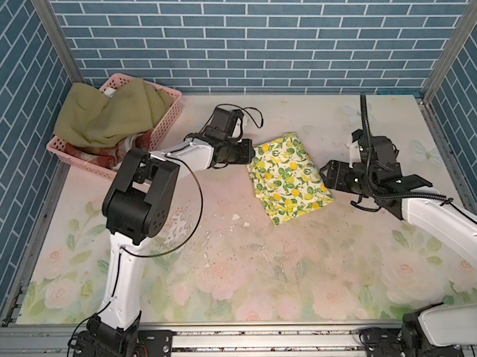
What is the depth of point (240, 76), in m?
1.23
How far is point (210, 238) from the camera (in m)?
0.92
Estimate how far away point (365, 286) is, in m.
0.84
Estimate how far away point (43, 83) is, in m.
1.03
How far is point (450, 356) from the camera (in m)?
0.74
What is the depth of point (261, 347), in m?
0.77
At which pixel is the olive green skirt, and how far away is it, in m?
(86, 116), 1.088 m
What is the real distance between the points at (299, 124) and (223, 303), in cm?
58.7
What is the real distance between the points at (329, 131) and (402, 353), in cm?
61.0
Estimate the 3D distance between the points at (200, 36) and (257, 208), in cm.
54.5
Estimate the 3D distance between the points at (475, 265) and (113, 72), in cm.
109.1
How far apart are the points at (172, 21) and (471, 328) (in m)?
0.97
